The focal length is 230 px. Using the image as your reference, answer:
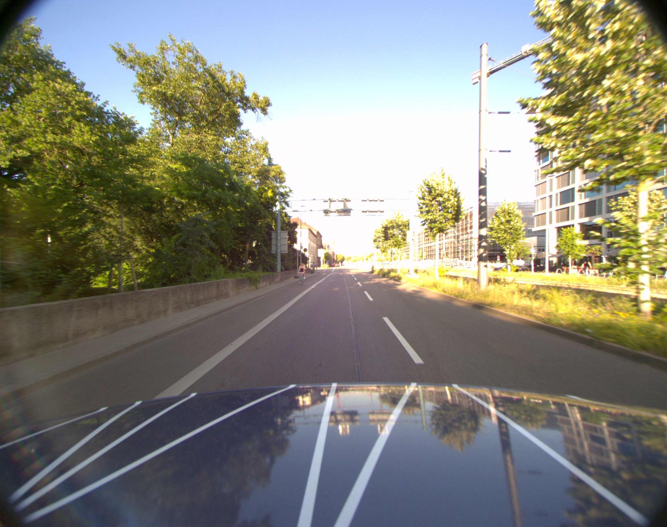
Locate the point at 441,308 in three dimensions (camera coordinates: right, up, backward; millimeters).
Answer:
(3726, -1484, -8213)

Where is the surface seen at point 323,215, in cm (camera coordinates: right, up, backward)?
(-96, 429, -1978)

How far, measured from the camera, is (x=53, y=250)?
589 cm

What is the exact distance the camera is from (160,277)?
9461mm

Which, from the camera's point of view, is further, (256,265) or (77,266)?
(256,265)

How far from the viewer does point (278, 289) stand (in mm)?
14170

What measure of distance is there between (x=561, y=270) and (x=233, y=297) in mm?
47337

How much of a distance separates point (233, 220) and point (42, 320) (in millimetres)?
9493

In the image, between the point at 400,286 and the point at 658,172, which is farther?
the point at 400,286

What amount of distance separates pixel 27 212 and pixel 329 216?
15.6 metres

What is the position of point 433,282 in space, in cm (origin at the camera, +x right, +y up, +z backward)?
(561, -90, -1324)

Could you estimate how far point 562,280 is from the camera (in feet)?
52.5

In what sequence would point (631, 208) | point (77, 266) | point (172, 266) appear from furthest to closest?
point (631, 208)
point (172, 266)
point (77, 266)

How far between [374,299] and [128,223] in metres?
11.6

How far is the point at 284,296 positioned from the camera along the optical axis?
1206 cm

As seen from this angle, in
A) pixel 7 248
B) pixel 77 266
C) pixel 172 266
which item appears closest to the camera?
pixel 7 248

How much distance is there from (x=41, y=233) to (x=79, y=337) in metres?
3.47

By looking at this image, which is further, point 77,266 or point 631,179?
point 77,266

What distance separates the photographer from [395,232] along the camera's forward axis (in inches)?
934

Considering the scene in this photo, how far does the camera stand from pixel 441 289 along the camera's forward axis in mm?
11343

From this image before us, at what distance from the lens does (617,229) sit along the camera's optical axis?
4.47m

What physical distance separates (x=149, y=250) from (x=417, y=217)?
14934mm

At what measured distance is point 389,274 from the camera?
24.3m
